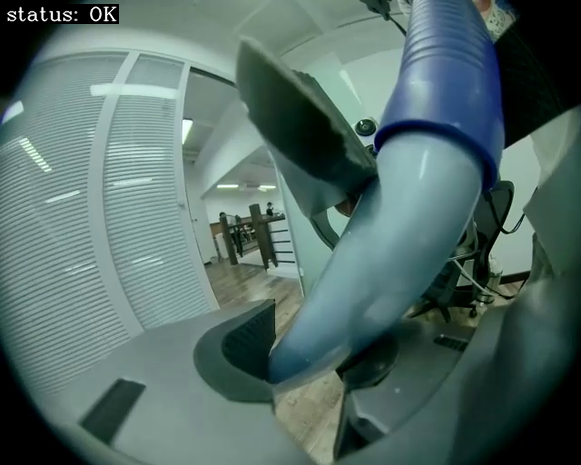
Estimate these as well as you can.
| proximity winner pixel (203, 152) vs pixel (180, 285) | Pixel (180, 285). |
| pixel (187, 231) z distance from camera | 0.68 m. |
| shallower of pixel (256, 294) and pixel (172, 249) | Pixel (172, 249). |
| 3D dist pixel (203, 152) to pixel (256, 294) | 4.18 m. |
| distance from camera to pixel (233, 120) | 2.33 m. |
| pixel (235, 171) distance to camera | 2.99 m. |
